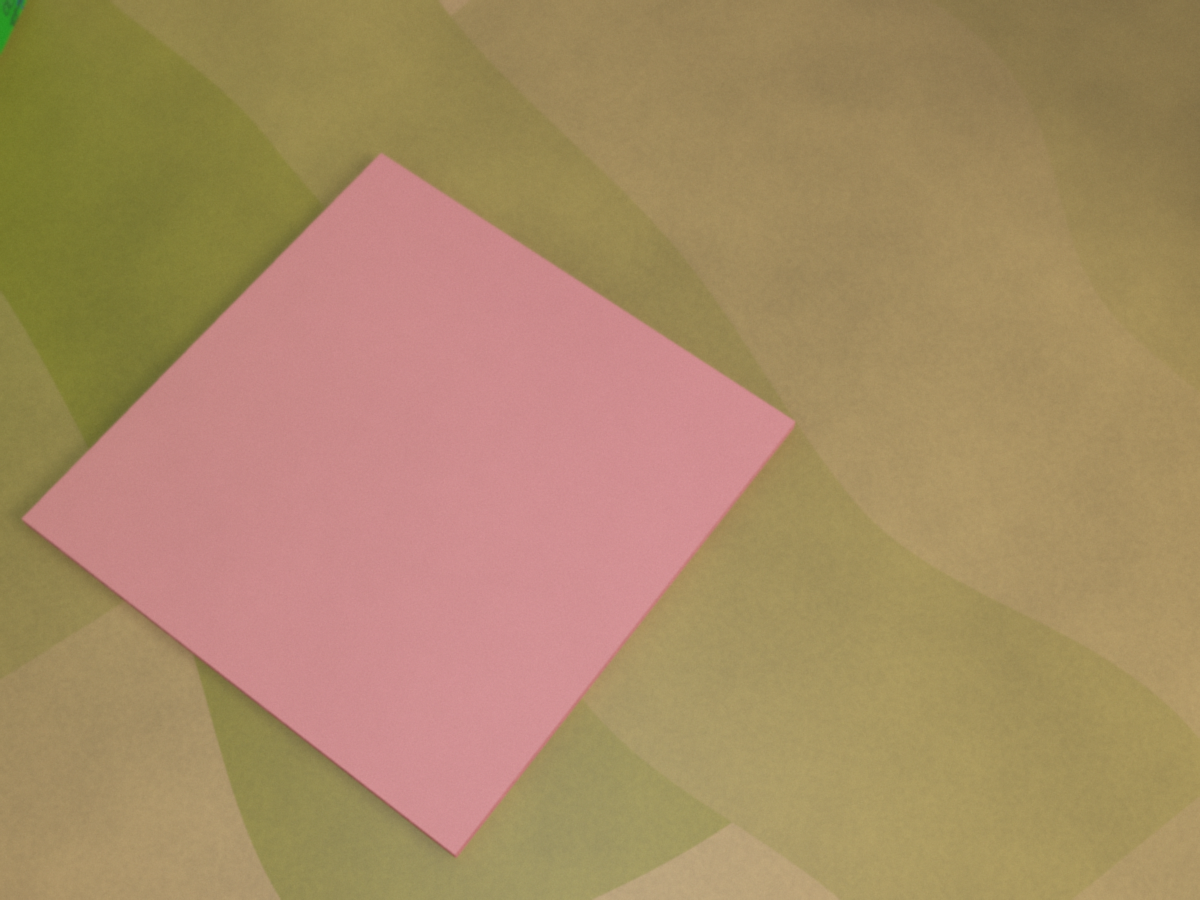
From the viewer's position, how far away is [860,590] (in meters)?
0.245

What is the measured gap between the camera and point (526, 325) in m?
0.261

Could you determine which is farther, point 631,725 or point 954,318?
point 954,318

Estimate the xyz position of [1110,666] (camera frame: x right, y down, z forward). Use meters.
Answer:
(0.072, 0.031, 0.240)

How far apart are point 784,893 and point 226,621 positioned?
86 millimetres

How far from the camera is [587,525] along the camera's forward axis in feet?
0.810

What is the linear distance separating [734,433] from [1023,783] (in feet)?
0.213

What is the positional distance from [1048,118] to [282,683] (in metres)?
0.154

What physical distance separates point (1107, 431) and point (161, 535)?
0.142m

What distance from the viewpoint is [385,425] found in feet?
0.833

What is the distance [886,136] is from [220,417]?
0.384 feet

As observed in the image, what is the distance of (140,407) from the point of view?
0.255 metres

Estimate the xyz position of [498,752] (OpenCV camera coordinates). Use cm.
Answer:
(-1.4, 4.1, 23.2)

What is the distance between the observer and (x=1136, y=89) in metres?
0.285

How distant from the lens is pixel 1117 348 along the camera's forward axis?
0.862 feet

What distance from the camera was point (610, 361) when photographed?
0.849 ft

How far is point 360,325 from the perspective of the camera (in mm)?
261

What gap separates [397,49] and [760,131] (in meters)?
0.063

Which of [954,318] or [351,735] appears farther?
[954,318]

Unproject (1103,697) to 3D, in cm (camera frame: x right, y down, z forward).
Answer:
(7.1, 3.5, 23.8)
